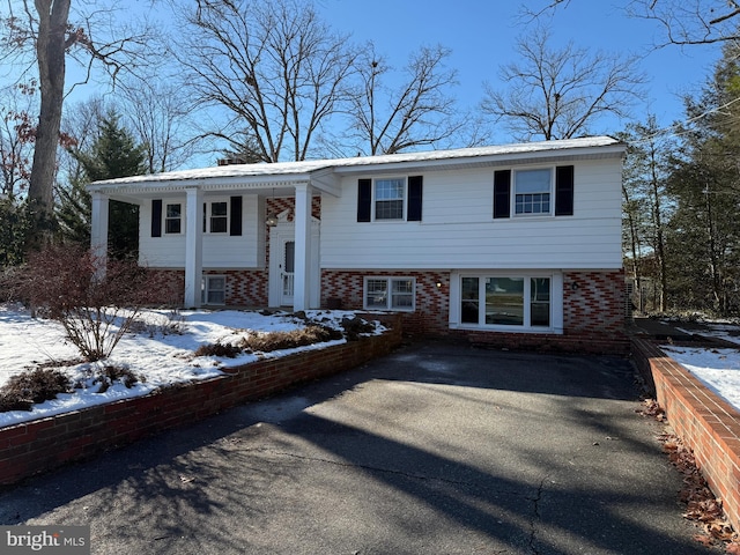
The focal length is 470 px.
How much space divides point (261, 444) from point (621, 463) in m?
3.19

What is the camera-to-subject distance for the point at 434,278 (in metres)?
12.6

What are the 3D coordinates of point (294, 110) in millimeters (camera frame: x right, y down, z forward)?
(-4591, -10129, 28469)

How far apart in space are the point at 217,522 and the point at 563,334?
10.1 meters

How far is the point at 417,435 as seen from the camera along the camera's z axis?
15.4ft

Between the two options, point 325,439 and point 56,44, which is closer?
point 325,439

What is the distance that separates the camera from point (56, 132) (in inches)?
545

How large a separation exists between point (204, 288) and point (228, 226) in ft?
7.29

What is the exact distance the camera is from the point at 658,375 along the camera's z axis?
19.6 ft

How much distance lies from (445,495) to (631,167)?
22.6m

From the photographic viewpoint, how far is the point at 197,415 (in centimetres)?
492

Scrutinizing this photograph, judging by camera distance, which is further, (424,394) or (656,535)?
(424,394)

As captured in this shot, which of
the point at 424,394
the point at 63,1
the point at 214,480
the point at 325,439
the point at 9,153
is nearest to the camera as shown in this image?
the point at 214,480

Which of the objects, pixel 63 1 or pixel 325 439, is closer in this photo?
pixel 325 439

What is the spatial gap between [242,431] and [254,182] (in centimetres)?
849

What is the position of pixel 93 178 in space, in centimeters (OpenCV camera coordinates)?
(-1167, -417, 1980)

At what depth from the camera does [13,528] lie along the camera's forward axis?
279 cm

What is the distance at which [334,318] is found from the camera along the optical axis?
10297 millimetres

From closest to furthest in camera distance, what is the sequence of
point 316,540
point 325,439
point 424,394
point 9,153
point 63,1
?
point 316,540 < point 325,439 < point 424,394 < point 63,1 < point 9,153

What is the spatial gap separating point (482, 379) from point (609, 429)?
2.58m

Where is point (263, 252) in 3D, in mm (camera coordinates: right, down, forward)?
(-3272, -761, 14367)

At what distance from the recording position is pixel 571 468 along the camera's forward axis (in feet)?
12.8

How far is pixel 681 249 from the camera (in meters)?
20.2
